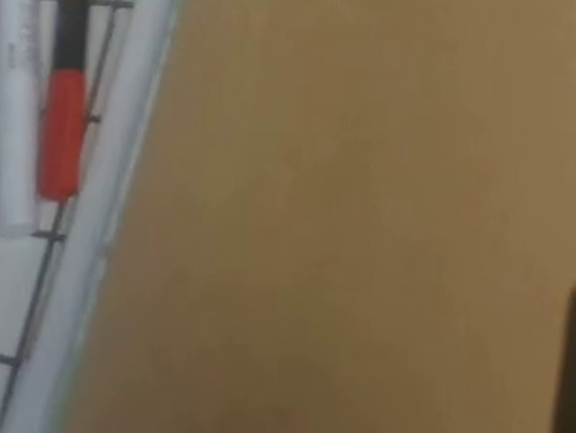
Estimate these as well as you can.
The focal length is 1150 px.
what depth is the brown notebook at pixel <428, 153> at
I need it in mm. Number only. 305
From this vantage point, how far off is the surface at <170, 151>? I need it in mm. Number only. 328
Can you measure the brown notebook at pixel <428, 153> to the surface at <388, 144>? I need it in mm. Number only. 11
